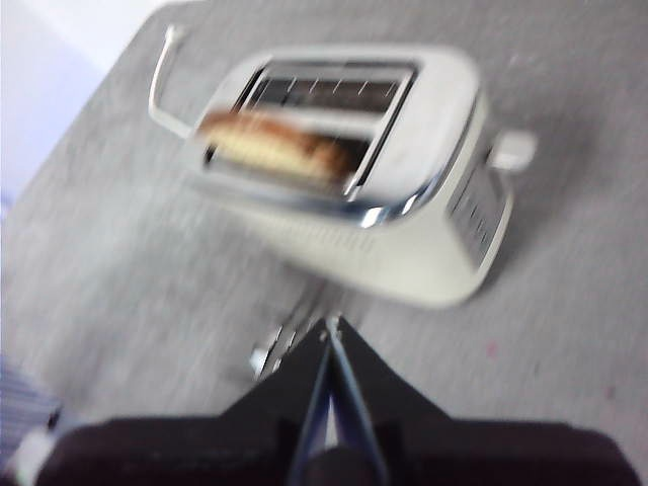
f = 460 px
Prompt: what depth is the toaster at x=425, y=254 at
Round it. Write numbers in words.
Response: Thirteen inches.

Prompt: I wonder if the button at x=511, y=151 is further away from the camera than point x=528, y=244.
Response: No.

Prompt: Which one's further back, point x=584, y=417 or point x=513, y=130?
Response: Point x=513, y=130.

